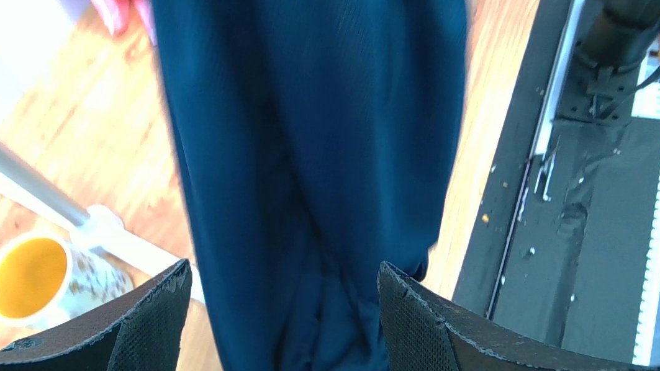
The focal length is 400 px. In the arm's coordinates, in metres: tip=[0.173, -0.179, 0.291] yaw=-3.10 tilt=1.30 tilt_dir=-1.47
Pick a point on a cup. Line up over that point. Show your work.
Cup: at (33, 287)
Going straight down, the gripper lands at: (342, 354)
Error right in the image ≈ -0.307 m
Error up in the image ≈ 0.060 m
Image right, in the arm's axes = (cos(yaw), sin(yaw)) = (cos(-3.10), sin(-3.10)) = (-0.999, -0.042)
Image up, in the arm's axes = (-sin(yaw), cos(yaw)) = (0.042, -0.999)
Move = error right × image right + error up × image up = -0.307 × (-0.999, -0.042) + 0.060 × (0.042, -0.999) = (0.309, -0.047) m
Target = tip + move = (0.173, -0.179) + (0.309, -0.047) = (0.482, -0.226) m
Distance to move = √(0.309² + (-0.047)²) = 0.313 m
Lined up to begin with (within 0.02 m)? 0.313 ≥ 0.02, so no
